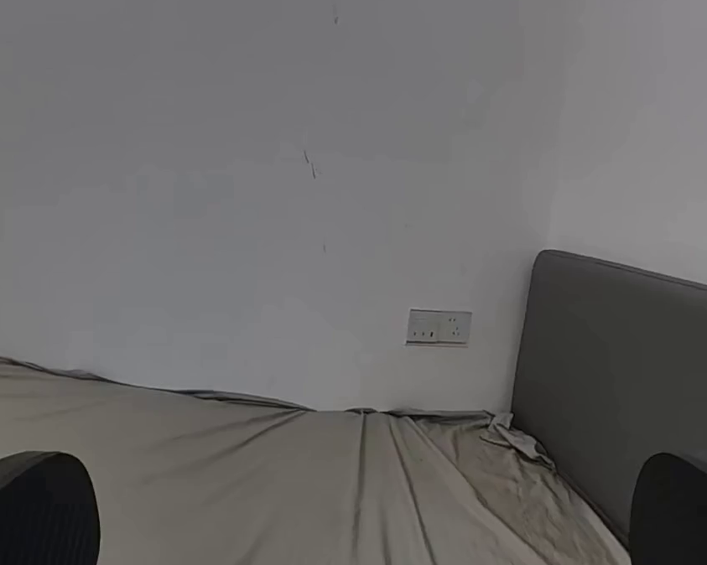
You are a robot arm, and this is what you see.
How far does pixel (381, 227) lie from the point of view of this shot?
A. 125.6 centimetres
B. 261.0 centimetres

A

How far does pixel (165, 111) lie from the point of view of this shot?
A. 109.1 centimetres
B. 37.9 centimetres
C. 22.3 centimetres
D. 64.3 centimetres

A

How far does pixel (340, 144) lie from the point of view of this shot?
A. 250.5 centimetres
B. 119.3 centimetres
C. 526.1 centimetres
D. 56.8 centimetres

B

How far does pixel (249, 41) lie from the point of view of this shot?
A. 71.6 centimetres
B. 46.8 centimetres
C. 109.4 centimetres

C

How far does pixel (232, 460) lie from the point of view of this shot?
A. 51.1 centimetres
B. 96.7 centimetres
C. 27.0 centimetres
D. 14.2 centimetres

B

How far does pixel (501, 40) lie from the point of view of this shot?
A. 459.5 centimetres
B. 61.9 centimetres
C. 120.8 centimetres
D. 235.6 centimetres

C

